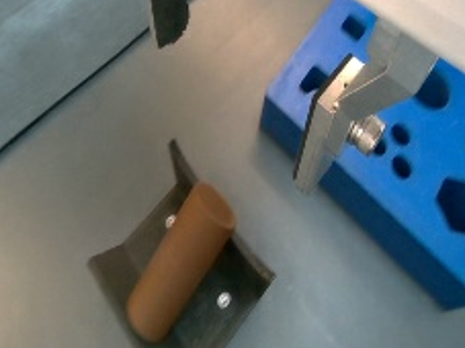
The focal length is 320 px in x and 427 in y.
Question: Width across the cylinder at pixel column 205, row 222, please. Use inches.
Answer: Close to 1.5 in.

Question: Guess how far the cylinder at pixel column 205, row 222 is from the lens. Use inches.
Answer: About 9.1 in from the camera.

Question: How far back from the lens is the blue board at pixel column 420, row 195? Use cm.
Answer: Around 28.6 cm.

